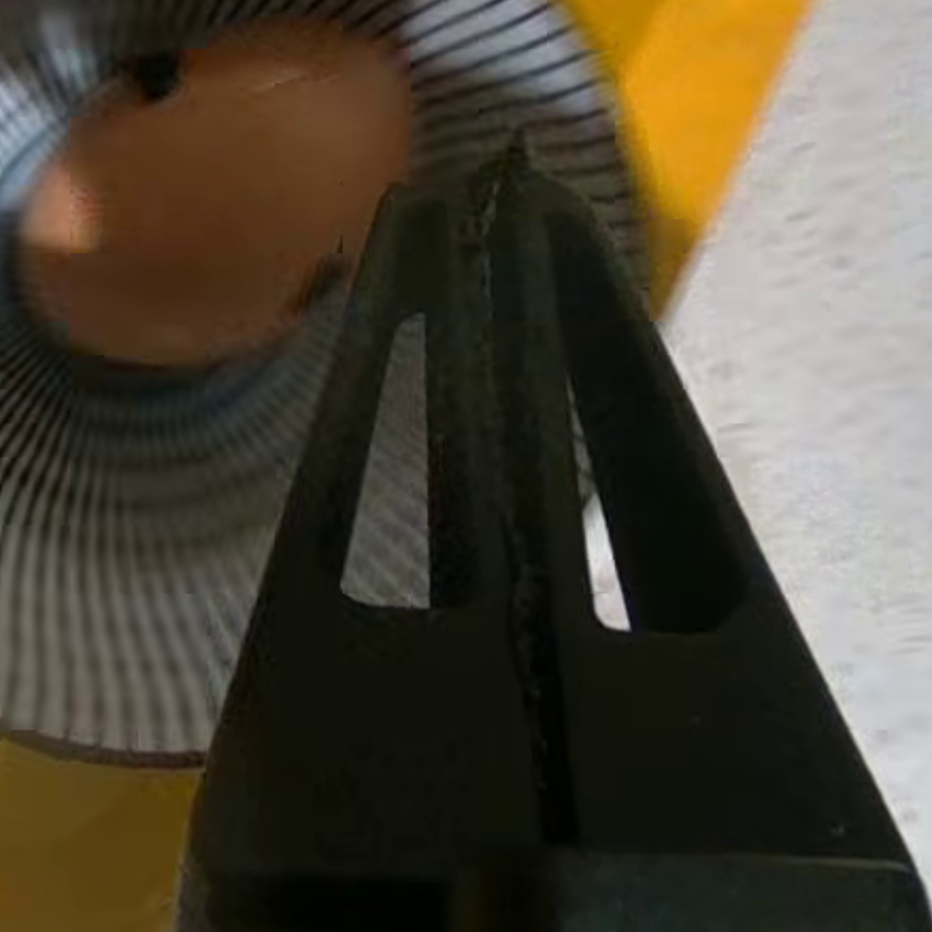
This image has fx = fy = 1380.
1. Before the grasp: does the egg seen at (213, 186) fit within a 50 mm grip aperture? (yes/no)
yes
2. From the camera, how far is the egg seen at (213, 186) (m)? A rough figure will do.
0.17
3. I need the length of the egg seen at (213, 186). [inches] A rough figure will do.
2
